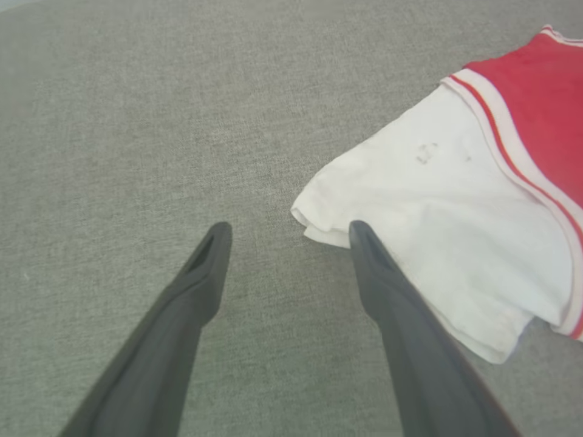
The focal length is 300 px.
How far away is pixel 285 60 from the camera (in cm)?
18.9

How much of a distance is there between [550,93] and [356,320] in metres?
0.167

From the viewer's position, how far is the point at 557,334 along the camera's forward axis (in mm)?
128

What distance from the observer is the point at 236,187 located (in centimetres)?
15.9

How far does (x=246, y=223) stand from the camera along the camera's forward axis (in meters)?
0.152

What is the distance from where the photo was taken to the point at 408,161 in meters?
0.153

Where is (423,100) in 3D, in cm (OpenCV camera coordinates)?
(7.6, -6.8, 16.6)

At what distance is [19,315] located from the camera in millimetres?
148

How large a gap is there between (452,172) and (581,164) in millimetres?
66

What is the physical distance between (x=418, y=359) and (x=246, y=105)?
160mm

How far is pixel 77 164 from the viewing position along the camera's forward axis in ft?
0.568

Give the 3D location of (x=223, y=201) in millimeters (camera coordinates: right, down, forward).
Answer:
(-35, -9, 157)

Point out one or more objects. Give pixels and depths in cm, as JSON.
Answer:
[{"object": "sleeve", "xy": [449, 199], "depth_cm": 13.9}]

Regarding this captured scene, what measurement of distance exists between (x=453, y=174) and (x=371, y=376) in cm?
10.5

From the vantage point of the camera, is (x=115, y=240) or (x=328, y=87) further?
(x=328, y=87)

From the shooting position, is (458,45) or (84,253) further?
(458,45)

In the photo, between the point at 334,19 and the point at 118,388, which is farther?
the point at 334,19

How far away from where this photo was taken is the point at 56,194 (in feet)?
0.550
